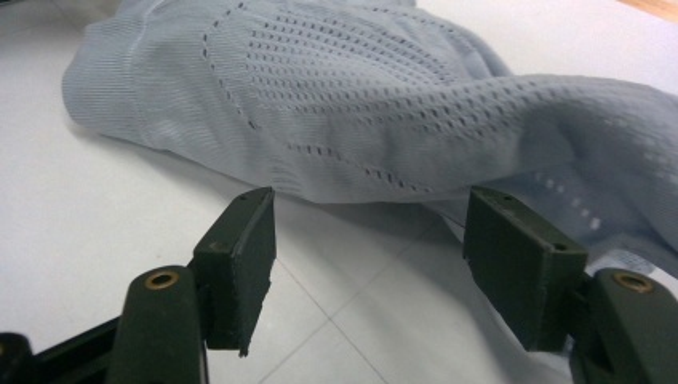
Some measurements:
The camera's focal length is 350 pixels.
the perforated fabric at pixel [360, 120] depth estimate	136 millimeters.
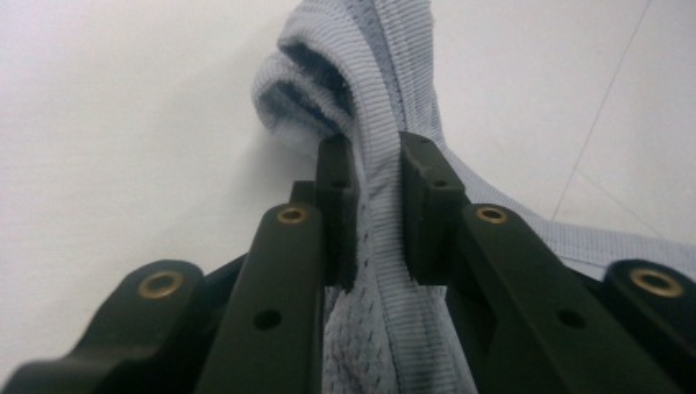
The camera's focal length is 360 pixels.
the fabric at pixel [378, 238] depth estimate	97 millimeters.
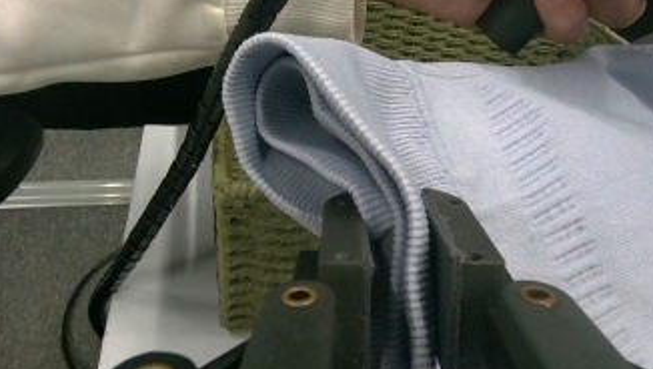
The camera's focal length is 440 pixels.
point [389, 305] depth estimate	86 millimeters.
